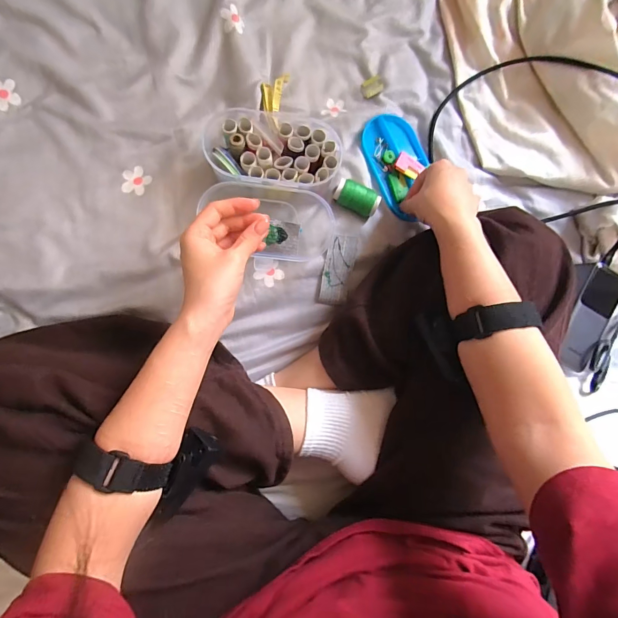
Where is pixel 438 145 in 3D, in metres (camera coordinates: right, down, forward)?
(0.169, -0.212, 0.472)

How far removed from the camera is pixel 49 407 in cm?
28.3

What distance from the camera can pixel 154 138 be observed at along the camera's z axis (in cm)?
43.3

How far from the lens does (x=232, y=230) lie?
0.346 metres

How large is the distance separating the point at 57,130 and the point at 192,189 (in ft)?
0.533

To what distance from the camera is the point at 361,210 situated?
437mm

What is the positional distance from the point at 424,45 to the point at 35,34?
47.4 cm

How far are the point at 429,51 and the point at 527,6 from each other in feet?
0.401

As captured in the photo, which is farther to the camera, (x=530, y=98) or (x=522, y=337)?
(x=530, y=98)

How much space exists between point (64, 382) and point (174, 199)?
238 mm

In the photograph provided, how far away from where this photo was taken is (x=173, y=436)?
0.286 metres

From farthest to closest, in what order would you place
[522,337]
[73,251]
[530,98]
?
1. [530,98]
2. [73,251]
3. [522,337]

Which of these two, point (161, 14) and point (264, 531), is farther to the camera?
point (161, 14)

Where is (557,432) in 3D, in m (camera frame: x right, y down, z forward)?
(0.172, 0.085, 0.251)

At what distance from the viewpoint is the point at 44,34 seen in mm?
417

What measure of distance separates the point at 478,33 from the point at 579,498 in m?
0.542

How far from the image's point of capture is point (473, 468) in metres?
0.343

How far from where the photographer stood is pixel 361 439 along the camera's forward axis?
0.375 meters

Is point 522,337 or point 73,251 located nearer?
point 522,337

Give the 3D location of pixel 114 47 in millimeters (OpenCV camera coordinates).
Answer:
(-231, -310, 430)

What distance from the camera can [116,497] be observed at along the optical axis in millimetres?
256

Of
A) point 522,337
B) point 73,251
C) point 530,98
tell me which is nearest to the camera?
point 522,337

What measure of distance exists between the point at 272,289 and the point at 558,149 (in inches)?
15.74
